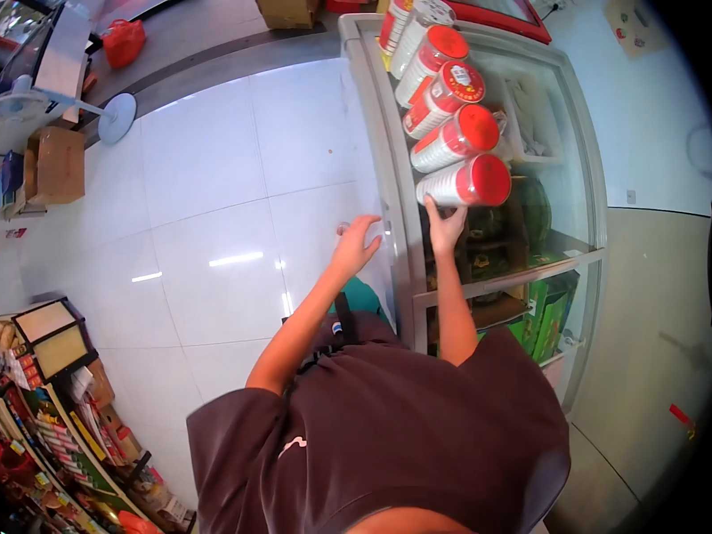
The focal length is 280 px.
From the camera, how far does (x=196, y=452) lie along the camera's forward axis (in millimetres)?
264

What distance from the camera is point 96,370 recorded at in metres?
1.29

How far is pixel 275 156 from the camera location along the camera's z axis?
1.36m

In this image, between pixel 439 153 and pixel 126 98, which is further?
pixel 126 98

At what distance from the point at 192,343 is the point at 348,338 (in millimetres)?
1355

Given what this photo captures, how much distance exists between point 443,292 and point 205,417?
474 millimetres

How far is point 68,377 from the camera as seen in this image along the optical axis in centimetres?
99.8

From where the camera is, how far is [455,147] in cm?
44.9

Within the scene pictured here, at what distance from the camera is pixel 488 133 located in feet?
1.28

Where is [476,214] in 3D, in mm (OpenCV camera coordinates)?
(427, -181, 889)

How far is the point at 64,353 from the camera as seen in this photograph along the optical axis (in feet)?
3.52

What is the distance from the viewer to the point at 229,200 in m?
1.35

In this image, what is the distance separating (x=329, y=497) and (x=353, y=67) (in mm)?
853

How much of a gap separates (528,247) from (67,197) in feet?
9.25

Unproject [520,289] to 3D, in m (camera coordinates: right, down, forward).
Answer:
(0.657, 0.089, 0.941)

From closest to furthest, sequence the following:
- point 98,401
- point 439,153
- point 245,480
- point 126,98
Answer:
point 245,480, point 439,153, point 126,98, point 98,401

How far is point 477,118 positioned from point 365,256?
338 mm

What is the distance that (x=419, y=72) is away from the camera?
0.46 m

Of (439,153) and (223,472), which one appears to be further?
(439,153)

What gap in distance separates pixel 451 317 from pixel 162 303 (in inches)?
65.59

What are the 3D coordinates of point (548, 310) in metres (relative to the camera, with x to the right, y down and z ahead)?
(0.739, 0.162, 0.842)

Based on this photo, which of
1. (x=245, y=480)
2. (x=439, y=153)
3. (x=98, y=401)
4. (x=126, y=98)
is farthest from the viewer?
(x=98, y=401)
